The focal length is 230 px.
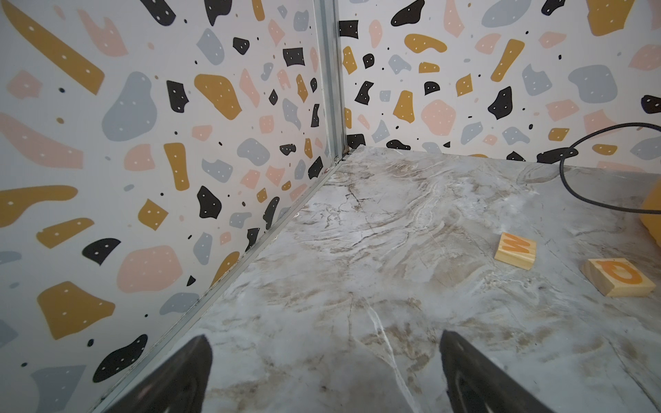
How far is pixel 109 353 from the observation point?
235mm

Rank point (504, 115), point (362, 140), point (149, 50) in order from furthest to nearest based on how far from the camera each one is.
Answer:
point (362, 140)
point (504, 115)
point (149, 50)

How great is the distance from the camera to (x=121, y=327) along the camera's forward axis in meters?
0.240

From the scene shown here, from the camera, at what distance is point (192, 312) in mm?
296

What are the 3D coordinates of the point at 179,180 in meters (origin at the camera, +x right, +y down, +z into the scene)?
(-0.167, -0.040, 0.265)

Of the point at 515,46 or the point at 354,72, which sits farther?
the point at 354,72

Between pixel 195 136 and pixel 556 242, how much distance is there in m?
0.418

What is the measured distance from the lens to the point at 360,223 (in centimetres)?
31.4

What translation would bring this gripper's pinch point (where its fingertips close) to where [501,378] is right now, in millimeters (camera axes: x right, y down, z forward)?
(54, -6, -24)

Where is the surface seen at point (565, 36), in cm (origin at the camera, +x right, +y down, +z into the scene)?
(31.1, -22.2, 30.4)

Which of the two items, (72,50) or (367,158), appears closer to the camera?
(72,50)

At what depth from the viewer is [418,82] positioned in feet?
1.334

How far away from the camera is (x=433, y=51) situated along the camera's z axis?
0.373 metres

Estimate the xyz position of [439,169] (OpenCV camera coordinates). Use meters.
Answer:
(0.192, -0.077, 0.394)

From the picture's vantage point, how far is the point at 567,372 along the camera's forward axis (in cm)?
16.5

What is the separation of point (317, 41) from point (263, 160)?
23.5 cm

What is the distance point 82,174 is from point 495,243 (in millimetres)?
405

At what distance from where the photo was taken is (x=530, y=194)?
31.5cm

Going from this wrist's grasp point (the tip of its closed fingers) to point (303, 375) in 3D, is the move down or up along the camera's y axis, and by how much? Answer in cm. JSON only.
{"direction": "down", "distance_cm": 6.6}

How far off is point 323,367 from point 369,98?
0.440m

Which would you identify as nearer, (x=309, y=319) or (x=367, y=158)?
(x=309, y=319)

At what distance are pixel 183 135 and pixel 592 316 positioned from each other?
0.418 metres

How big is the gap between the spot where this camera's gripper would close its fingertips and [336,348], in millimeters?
116

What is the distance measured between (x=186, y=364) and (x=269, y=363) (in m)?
0.138

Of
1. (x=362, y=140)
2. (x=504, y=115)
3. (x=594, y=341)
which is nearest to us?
(x=594, y=341)

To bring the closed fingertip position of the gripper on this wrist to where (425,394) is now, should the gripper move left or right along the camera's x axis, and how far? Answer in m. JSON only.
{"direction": "right", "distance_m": 0.071}

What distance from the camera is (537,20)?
30.7 cm
